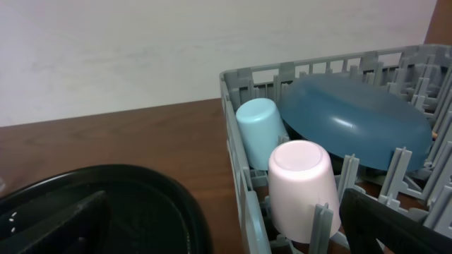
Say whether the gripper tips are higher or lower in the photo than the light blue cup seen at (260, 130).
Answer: The gripper tips are lower in the photo.
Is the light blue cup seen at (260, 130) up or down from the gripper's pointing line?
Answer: It's down.
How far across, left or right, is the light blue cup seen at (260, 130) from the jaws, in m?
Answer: 0.047m to the right, roughly.
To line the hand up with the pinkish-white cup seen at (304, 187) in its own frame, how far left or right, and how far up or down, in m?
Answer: You'd move 0.069m to the right and 0.060m down.
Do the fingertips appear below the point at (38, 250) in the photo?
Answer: No.
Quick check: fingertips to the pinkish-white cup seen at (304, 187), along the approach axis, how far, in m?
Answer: It's 0.087m.
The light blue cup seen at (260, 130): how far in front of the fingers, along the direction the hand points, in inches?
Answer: 7.8in ahead.
